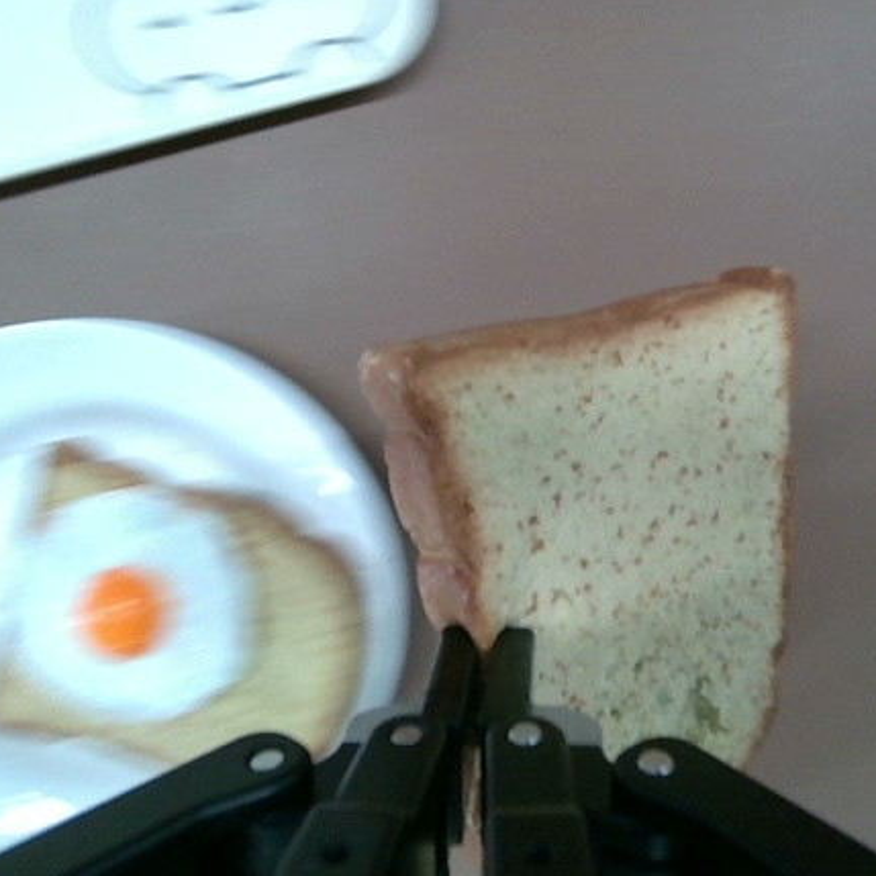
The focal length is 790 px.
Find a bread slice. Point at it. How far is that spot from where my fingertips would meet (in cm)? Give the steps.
Where the fingertips would meet: pixel (490, 677), depth ≈ 16.4 cm
Bread slice: pixel (589, 466), depth ≈ 17.1 cm
Ahead = object depth - fingertip depth = 17.1 - 16.4 = 0.7 cm
Right of the fingertips ≈ 2.1 cm
Down from the fingertips ≈ -4.3 cm
Distance = √(ahead² + right² + down²) = √(0.7² + 2.1² + (-4.3)²) = 4.8 cm
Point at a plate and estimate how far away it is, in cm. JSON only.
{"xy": [166, 401], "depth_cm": 30.2}
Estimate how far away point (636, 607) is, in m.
0.18
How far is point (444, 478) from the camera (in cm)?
16.0
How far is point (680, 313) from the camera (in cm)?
17.6
